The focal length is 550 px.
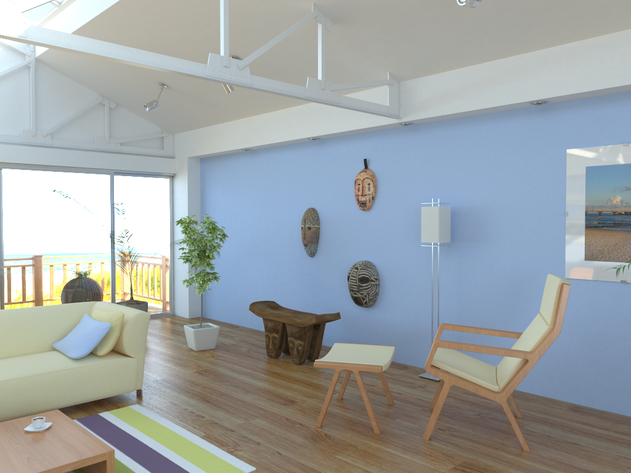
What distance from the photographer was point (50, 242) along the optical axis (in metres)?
6.58

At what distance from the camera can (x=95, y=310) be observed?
4.34 meters

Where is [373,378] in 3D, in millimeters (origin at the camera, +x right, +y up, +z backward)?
(487, -1201, -4619)

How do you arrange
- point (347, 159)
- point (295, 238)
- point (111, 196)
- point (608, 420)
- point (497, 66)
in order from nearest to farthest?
point (608, 420)
point (497, 66)
point (347, 159)
point (295, 238)
point (111, 196)

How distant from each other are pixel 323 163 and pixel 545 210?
2.43m

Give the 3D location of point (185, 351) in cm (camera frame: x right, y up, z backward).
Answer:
(-133, -118, -559)

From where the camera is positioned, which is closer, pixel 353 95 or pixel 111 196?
pixel 353 95

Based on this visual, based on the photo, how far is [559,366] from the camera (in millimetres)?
4046

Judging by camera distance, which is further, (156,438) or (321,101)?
(321,101)

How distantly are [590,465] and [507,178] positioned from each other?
85.4 inches

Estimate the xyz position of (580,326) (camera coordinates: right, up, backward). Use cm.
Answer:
(191, -65, -393)

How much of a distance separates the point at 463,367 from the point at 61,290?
515 cm

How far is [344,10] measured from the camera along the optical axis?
406 cm

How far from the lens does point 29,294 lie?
643 cm

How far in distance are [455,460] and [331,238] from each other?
3.03 metres

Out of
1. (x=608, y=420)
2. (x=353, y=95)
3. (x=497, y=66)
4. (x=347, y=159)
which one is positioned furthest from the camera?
(x=347, y=159)

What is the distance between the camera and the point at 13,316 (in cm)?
415

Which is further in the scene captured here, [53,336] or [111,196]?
[111,196]

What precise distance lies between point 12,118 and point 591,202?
607 centimetres

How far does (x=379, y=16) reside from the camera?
402 cm

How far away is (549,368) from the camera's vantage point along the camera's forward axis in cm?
410

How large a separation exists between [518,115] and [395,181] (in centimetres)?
128

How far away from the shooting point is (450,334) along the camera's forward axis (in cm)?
472
